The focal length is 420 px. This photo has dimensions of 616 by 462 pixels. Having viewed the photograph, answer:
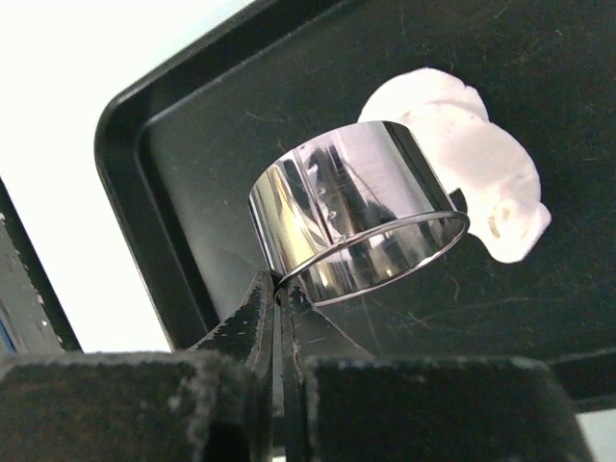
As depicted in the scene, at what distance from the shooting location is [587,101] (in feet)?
0.638

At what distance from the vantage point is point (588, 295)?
0.207m

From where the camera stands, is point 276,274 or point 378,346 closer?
point 276,274

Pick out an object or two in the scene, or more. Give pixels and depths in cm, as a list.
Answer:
- steel cup [355,224]: 11.7 cm
- dough [471,154]: 20.5 cm

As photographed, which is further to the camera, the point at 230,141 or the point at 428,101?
the point at 230,141

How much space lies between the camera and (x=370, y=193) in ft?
0.395

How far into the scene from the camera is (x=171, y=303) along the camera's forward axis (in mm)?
266

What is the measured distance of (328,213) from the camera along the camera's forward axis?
0.393 ft

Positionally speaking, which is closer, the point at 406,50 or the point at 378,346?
the point at 406,50

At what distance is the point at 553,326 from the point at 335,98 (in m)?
0.162

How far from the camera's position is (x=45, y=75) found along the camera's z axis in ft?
0.950

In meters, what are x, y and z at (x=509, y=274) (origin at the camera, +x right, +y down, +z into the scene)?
(0.102, 0.022, 0.216)

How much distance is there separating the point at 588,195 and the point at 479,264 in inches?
2.24

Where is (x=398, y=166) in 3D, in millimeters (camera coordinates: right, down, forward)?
(27, -19, 127)

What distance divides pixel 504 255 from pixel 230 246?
156 mm

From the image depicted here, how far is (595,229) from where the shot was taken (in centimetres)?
20.2

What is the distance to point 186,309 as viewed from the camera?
0.272 m

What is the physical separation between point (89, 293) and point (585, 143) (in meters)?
0.330
